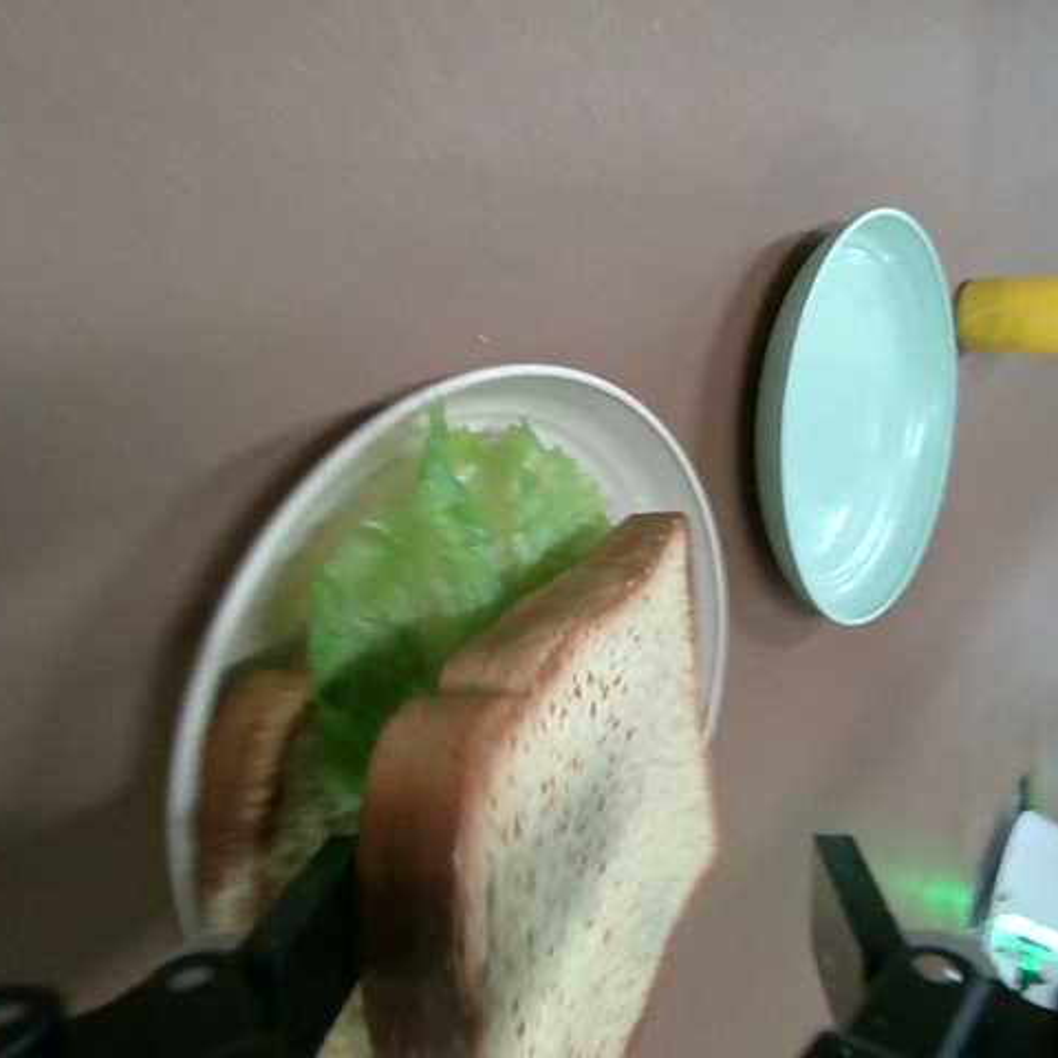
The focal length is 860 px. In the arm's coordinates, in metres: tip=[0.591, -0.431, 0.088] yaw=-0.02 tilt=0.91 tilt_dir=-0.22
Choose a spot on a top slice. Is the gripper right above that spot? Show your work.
Top slice: pixel (565, 827)
Where the gripper would land: (578, 853)
Offset right in the picture ≈ -0.003 m
Offset up in the picture ≈ 0.008 m
Picture right, in the arm's axes = (cos(yaw), sin(yaw)) = (cos(-0.02), sin(-0.02)) = (1.000, -0.020)
Picture up, in the arm's axes = (-sin(yaw), cos(yaw)) = (0.020, 1.000)
Move = offset right · picture right + offset up · picture up = -0.003 · (1.000, -0.020) + 0.008 · (0.020, 1.000) = (-0.003, 0.008) m
Goal = tip + move = (0.591, -0.431) + (-0.003, 0.008) = (0.588, -0.423) m
Length of the move = √((-0.003)² + 0.008²) = 0.009 m
Lined up (within 0.02 m)? 0.009 < 0.02, so yes
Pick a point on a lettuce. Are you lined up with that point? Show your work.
Lettuce: pixel (439, 554)
Where the gripper would land: (578, 853)
Offset right in the picture ≈ 0.009 m (measured parallel to the ground, though from here the point appears left of the landing spot)
Offset up in the picture ≈ 0.052 m
Picture right, in the arm's axes = (cos(yaw), sin(yaw)) = (cos(-0.02), sin(-0.02)) = (1.000, -0.020)
Picture up, in the arm's axes = (-sin(yaw), cos(yaw)) = (0.020, 1.000)
Move = offset right · picture right + offset up · picture up = 0.009 · (1.000, -0.020) + 0.052 · (0.020, 1.000) = (0.010, 0.052) m
Goal = tip + move = (0.591, -0.431) + (0.010, 0.052) = (0.601, -0.379) m
Length of the move = √(0.010² + 0.052²) = 0.053 m
Lined up (within 0.02 m)? 0.053 ≥ 0.02, so no
